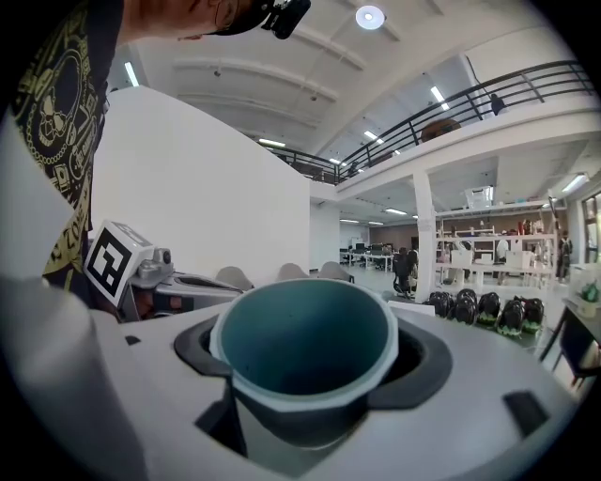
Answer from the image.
How far would I have to move to get from the spot at (233, 244) to the spot at (230, 142) in a straight line in meters? Roughly is fine. Answer in a sentence.
My estimate is 1.3 metres.
The spot at (340, 143) or the spot at (408, 174): which one is farther away from the camera? Tell me briefly.
The spot at (340, 143), I'd say.
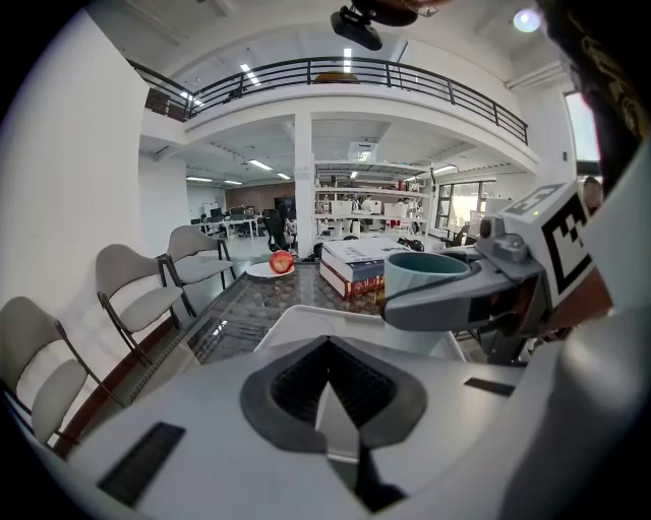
How far would I have to move to get from the spot at (425, 142) to the spot at (277, 153) in a straight line in meters? Roughly is fine. Answer in a sentence.
My estimate is 4.0 metres.
The spot at (439, 205) or the spot at (365, 191): which one is farther away from the camera? Tell me briefly.
The spot at (439, 205), I'd say.
